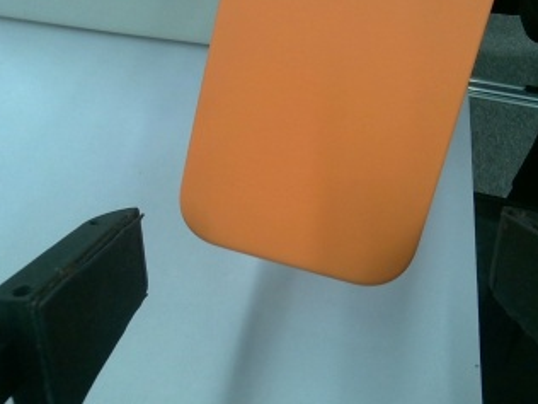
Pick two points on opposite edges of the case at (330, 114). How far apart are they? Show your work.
Physical size ≈ 7.4 cm
Edges: (203, 79), (448, 146)
Apparent size = √((448 - 203)² + (146 - 79)²) = 254 px
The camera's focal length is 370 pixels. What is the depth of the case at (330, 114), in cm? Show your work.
Distance = focal length · physical size / apparent size = 370 · 7.4 / 254 = 10.8 cm
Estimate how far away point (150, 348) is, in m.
0.173
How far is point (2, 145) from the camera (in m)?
0.235
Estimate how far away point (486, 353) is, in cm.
23.5
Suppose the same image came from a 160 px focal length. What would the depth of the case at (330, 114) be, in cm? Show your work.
Distance = focal length · physical size / apparent size = 160 · 7.4 / 254 = 4.7 cm
